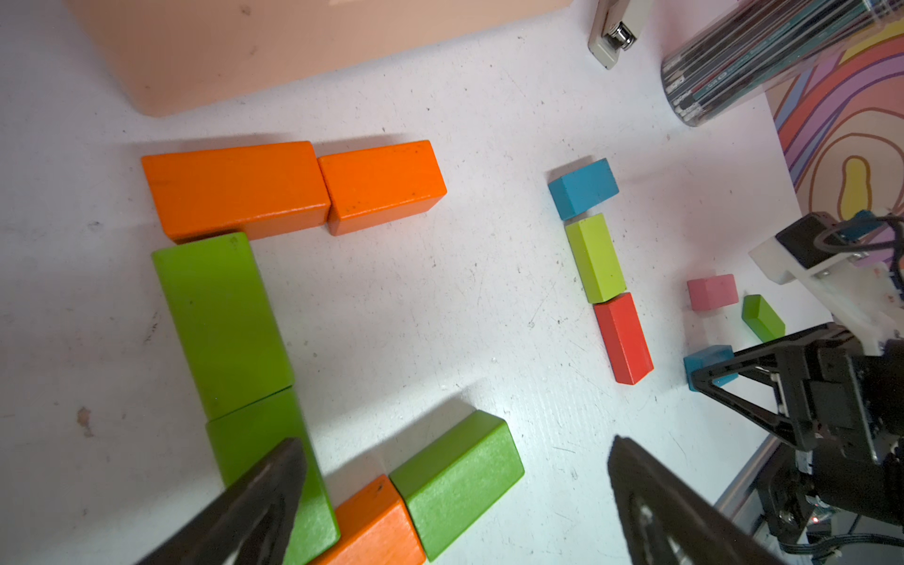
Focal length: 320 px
- the orange block at pixel column 255, row 191 relative to the jaws, all three axes please
- Left by 7.8 centimetres, up by 6.0 centimetres, forward by 6.4 centimetres
- How far would the fingers have to move in a straight line to touch the blue block at pixel column 585, row 187?
- 20.7 centimetres
- What lateral offset separates the green block at pixel column 456, row 477 from the gripper's fingertips?
- Right by 0.2 centimetres
- Please report the left/right offset of the pink block at pixel column 714, row 293 from the gripper.
- Right by 24.8 centimetres
